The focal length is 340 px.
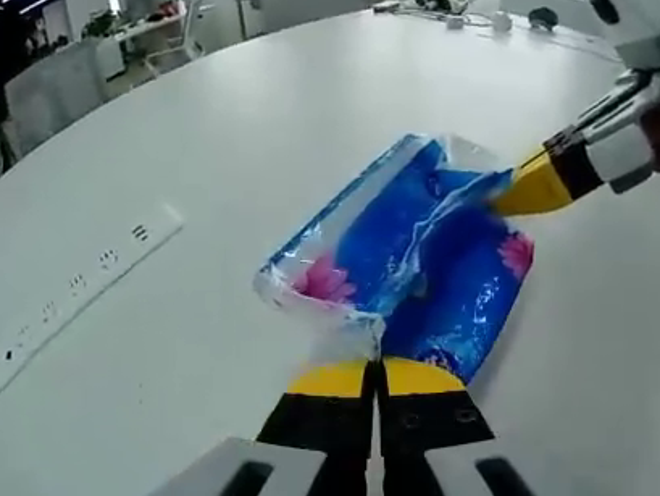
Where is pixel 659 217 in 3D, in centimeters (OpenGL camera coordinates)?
(33.8, 1.9, -22.8)

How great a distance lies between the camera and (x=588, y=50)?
693mm

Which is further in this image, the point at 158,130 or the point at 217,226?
the point at 158,130

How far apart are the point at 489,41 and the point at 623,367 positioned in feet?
2.835

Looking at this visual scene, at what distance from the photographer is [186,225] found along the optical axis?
0.295 metres

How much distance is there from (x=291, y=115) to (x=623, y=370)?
0.453m

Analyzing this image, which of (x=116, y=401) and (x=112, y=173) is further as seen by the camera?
(x=112, y=173)

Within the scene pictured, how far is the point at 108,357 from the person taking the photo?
20.5 centimetres

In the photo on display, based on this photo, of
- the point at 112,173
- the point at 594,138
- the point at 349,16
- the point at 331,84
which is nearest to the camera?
the point at 594,138

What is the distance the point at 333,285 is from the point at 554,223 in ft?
0.715

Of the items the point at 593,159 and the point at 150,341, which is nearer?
the point at 593,159

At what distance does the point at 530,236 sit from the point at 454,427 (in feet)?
0.725

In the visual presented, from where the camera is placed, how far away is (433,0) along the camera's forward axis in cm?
110.3

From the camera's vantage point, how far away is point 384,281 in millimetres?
143

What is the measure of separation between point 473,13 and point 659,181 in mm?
1116

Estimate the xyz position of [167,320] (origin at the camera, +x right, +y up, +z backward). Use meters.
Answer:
(-0.120, -0.055, -0.226)

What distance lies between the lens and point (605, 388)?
0.480ft

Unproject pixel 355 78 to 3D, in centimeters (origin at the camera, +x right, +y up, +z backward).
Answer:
(3.7, 27.8, -51.1)

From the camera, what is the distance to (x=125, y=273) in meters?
0.261

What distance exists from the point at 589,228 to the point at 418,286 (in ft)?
0.703

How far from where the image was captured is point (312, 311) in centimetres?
13.5

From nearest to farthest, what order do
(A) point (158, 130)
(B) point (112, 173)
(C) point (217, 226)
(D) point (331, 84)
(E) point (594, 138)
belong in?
(E) point (594, 138)
(C) point (217, 226)
(B) point (112, 173)
(A) point (158, 130)
(D) point (331, 84)

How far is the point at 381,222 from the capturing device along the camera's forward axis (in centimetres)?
16.2
